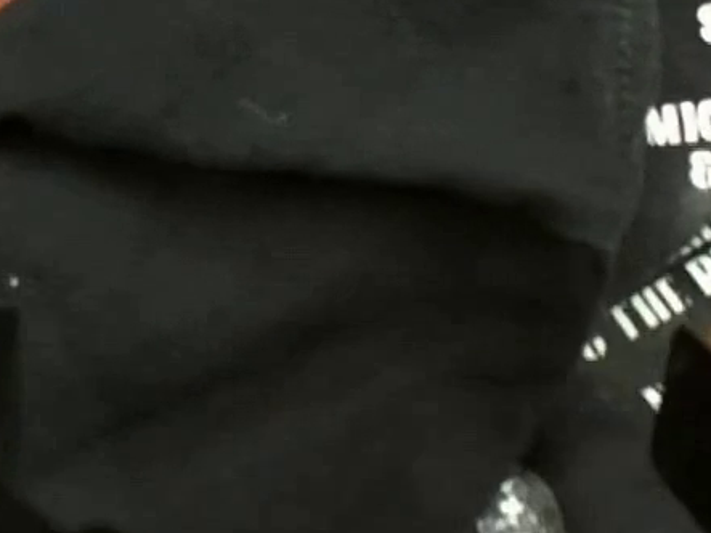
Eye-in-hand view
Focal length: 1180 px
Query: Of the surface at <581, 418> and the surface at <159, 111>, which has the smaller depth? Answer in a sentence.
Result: The surface at <581, 418> and the surface at <159, 111> differ in depth, and the closer of them is the surface at <159, 111>.
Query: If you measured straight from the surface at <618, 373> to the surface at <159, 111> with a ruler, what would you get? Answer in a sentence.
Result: Measured in 3D, the distance from the surface at <618, 373> to the surface at <159, 111> is 9 cm.
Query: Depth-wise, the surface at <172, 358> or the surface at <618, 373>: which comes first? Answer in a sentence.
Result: Comparing how far the surface at <172, 358> and the surface at <618, 373> are from the camera, the nearer is the surface at <172, 358>.
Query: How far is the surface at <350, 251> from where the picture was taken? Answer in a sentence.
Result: From where the picture was taken, the surface at <350, 251> is about 17 cm away.
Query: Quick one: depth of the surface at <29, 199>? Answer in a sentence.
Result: The estimated depth of the surface at <29, 199> from the camera is 17 cm.
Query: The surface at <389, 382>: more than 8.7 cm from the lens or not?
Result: yes
